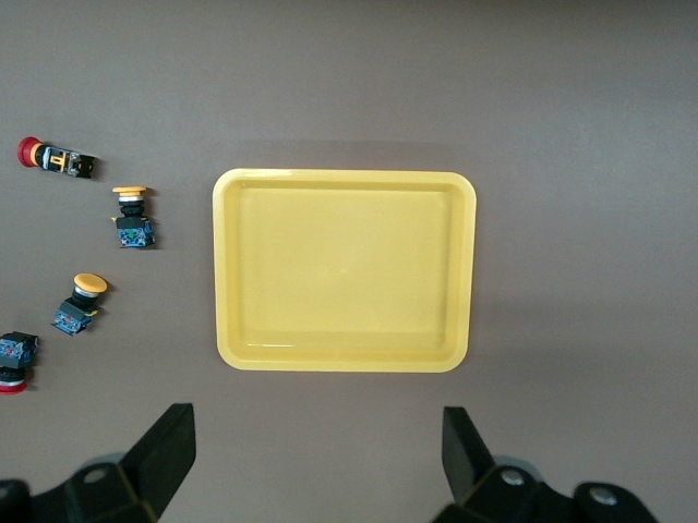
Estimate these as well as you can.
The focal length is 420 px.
As the crow flies, the yellow-capped buttons at (x=80, y=304) to the yellow tray at (x=224, y=274) is 195 millimeters.
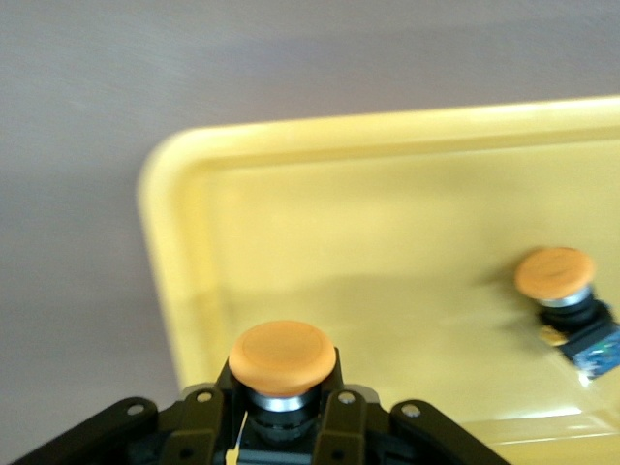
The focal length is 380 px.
As the crow flies, the round orange-yellow cap at (x=284, y=356) to the spot at pixel (x=454, y=337) is 152 millimeters.
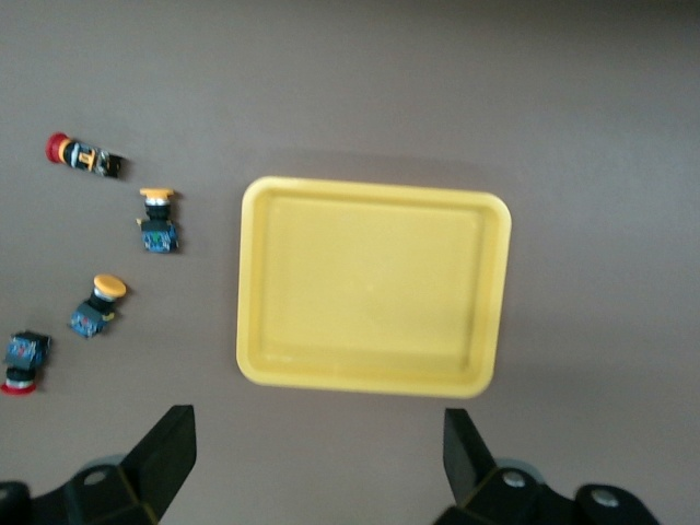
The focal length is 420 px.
As the crow flies, the spot at pixel (x=395, y=18) to the yellow tray at (x=372, y=198) is 222 millimeters.
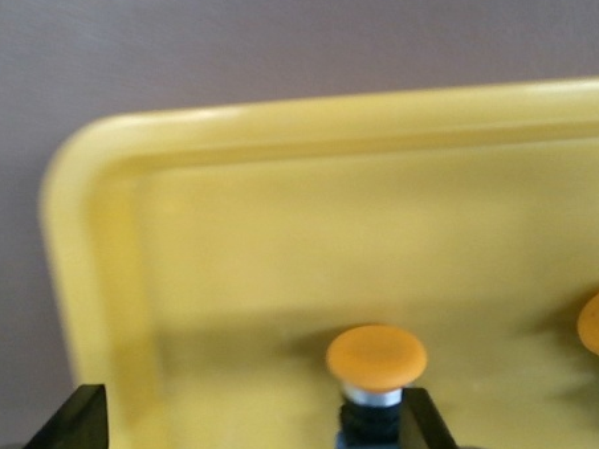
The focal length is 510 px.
As the crow flies, the orange-yellow cap at (x=377, y=356) to the spot at pixel (x=484, y=82) is 115 millimeters.
